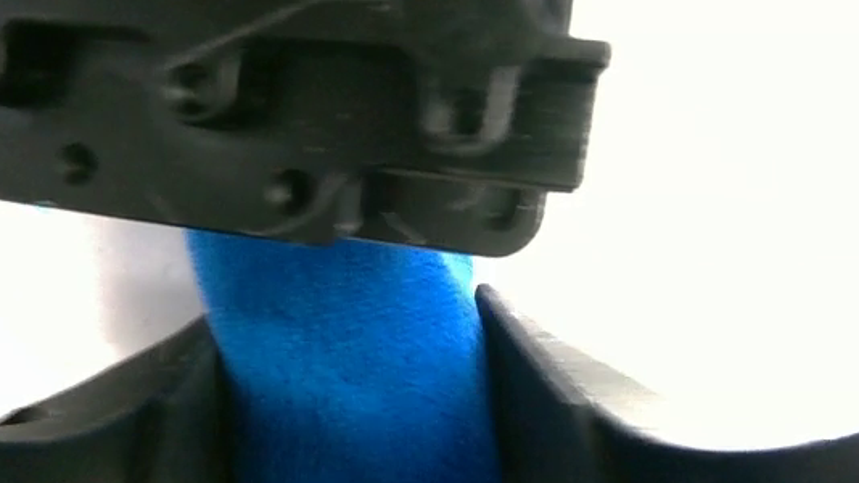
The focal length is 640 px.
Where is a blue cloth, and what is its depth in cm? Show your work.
Location: (351, 338)
Opposite edges: (234, 417), (484, 381)
Span in the image = √((484 - 234)² + (417 - 381)²) = 253 px
True span ≈ 4.3 cm
Distance = focal length × true span / span in the image = 640 × 4.3 / 253 = 10.9 cm
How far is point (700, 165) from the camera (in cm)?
21.1
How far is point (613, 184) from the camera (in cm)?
19.8
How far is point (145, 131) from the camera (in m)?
0.060
